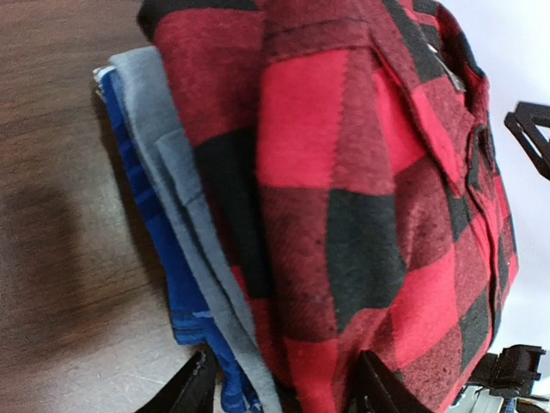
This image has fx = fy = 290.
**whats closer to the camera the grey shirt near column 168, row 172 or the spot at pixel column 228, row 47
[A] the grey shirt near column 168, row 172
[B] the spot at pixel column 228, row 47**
B

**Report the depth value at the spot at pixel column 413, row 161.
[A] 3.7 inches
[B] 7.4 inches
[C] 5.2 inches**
A

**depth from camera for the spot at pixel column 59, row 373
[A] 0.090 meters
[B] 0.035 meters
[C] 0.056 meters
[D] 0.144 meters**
A

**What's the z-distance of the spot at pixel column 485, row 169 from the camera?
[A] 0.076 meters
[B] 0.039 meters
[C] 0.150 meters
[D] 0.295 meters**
C

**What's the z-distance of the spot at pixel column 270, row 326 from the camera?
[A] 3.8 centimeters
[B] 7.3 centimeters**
B

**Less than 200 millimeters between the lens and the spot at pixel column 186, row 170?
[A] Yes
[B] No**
A

